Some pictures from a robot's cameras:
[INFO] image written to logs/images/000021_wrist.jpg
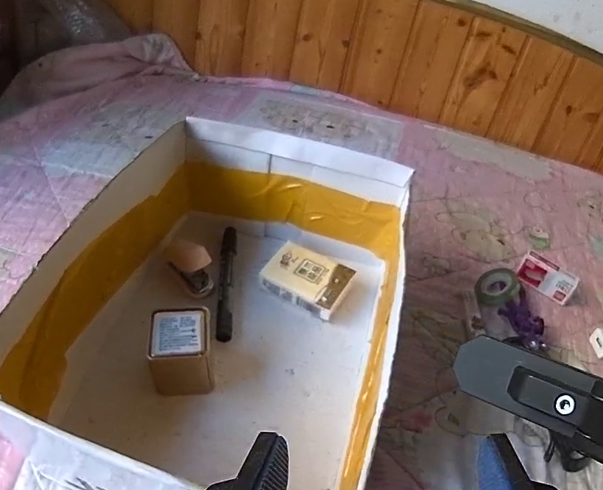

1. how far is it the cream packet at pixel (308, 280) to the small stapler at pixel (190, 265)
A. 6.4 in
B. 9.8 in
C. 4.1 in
C
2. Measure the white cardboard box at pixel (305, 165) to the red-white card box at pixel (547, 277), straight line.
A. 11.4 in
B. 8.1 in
A
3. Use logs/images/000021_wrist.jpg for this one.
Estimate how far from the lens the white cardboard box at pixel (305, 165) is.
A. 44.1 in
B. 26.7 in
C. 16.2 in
C
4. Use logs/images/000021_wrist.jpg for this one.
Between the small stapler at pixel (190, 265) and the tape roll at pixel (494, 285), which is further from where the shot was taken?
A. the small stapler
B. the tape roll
B
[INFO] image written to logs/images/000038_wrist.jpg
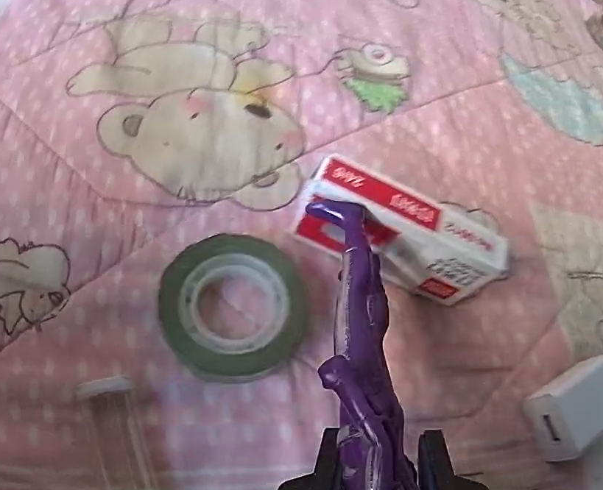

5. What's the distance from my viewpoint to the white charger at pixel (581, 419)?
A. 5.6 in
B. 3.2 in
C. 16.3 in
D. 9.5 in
A
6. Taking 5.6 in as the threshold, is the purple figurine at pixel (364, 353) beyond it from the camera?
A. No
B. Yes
A
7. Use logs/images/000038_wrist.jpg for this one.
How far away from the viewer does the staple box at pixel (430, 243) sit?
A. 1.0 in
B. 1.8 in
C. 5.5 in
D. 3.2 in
C
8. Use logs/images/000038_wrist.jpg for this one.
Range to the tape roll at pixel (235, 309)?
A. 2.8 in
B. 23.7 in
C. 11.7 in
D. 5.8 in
D
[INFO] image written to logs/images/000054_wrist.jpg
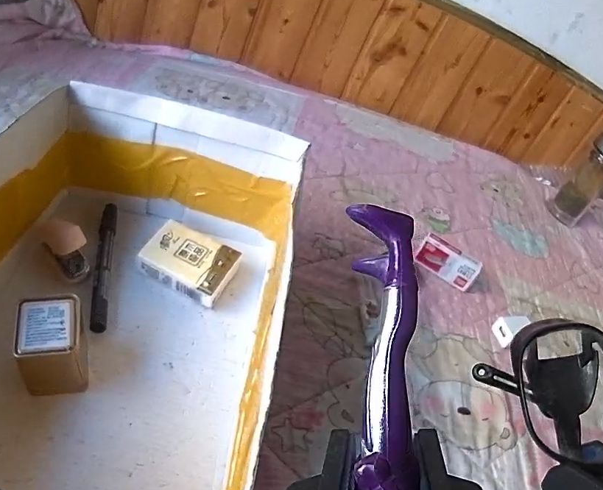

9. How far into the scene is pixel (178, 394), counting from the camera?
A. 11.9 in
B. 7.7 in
A
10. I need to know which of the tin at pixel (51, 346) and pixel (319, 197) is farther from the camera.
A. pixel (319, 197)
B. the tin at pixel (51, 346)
A
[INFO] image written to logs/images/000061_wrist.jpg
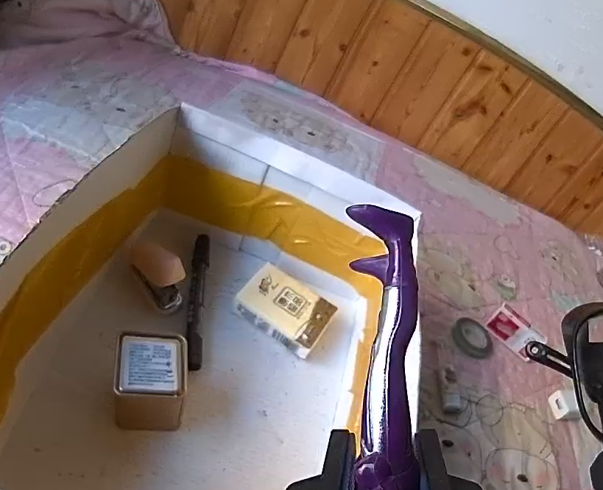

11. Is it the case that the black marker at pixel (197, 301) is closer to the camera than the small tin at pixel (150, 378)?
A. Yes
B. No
B
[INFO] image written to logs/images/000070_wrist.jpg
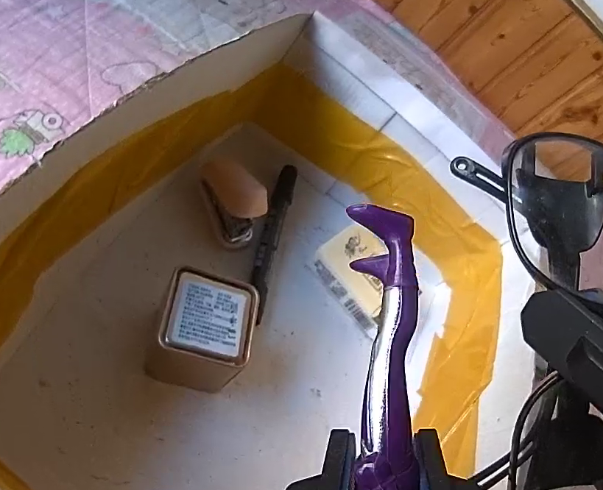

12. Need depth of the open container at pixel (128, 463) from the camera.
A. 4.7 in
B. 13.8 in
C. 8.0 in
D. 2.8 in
C
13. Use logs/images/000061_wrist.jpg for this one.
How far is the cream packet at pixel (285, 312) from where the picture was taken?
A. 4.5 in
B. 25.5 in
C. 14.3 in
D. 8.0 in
C
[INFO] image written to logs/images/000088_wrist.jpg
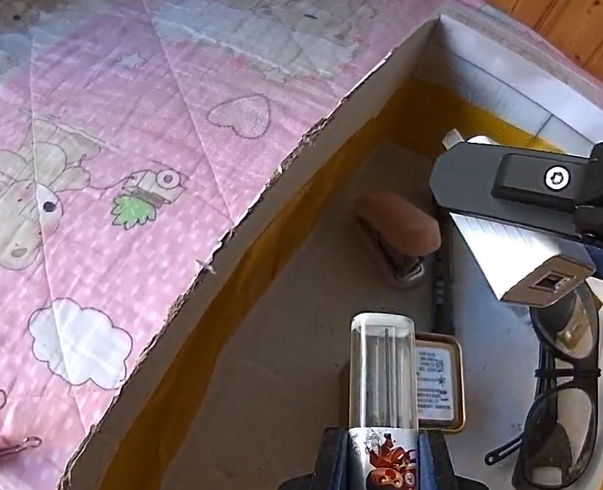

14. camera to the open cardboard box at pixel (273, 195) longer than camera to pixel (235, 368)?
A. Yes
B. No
B
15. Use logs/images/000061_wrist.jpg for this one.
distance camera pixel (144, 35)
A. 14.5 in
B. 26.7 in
B
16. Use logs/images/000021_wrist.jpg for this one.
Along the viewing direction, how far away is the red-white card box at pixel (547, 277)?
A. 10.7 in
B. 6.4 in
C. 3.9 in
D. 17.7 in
D
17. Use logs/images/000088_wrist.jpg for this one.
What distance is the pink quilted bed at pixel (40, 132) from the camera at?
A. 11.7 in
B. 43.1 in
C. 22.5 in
A
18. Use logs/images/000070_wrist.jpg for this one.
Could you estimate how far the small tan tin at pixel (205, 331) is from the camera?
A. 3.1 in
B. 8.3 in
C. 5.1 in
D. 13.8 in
B
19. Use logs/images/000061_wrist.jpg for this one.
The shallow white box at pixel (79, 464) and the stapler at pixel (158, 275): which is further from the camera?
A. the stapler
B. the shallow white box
A
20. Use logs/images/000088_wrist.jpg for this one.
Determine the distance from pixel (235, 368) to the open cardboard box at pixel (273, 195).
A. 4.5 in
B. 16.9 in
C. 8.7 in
A
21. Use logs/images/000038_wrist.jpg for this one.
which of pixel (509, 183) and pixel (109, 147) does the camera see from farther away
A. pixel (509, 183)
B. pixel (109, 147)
A
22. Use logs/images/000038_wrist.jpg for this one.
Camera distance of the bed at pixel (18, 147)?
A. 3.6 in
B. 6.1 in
B
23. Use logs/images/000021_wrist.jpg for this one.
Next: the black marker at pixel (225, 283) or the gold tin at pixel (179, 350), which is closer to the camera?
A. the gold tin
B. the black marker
A
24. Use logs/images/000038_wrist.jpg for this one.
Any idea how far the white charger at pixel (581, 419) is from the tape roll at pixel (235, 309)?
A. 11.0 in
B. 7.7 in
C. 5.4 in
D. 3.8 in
C
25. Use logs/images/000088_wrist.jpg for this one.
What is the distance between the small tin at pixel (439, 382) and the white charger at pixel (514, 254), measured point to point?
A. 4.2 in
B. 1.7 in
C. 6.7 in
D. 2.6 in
A
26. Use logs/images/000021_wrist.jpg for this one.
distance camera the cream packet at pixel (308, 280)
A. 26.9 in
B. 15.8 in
B
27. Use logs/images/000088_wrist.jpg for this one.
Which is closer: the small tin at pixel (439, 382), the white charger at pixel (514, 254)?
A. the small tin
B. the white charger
B
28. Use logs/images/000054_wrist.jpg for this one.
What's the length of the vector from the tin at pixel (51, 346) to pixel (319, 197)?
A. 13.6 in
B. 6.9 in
A
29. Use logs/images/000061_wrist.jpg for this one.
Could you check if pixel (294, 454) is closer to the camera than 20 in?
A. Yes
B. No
A
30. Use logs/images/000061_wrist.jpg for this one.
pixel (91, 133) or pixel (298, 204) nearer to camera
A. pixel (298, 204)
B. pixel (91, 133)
A
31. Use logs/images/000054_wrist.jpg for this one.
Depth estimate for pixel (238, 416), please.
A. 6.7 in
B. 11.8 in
B
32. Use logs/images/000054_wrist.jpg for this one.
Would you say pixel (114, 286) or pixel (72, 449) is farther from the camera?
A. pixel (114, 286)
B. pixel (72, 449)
A
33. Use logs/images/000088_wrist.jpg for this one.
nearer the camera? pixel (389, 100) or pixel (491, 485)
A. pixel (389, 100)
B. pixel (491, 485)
B
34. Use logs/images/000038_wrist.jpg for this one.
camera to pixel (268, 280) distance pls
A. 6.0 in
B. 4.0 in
A
